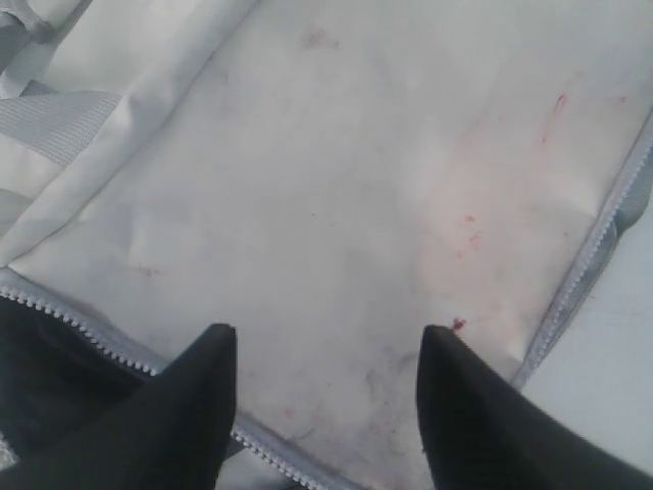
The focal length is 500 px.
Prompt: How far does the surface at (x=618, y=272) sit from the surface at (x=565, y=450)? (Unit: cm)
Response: The distance separating the surface at (x=565, y=450) and the surface at (x=618, y=272) is roughly 34.6 centimeters.

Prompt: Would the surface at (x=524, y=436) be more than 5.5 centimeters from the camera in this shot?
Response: Yes

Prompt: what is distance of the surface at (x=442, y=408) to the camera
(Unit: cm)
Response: The camera sees the surface at (x=442, y=408) at a depth of 10.2 centimeters.

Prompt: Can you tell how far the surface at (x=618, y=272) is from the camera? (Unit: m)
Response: Measured from the camera, the surface at (x=618, y=272) is 0.368 meters away.

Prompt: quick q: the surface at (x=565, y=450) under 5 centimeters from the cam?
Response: No

